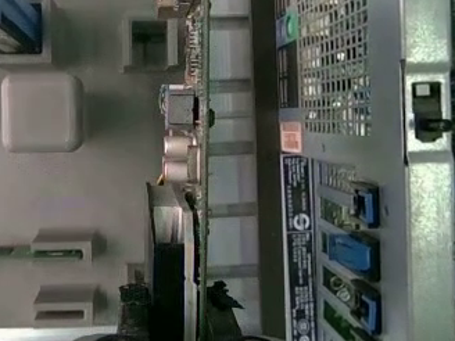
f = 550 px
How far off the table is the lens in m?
It's 0.339 m up.
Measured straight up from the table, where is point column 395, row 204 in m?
It's 0.148 m up.
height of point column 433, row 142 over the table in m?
Its height is 0.155 m.
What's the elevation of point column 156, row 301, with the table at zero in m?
It's 0.203 m up.
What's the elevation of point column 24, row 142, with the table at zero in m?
Its height is 0.139 m.
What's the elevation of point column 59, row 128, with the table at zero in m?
Its height is 0.139 m.
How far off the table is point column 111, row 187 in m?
Its height is 0.000 m.
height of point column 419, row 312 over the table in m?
It's 0.155 m up.
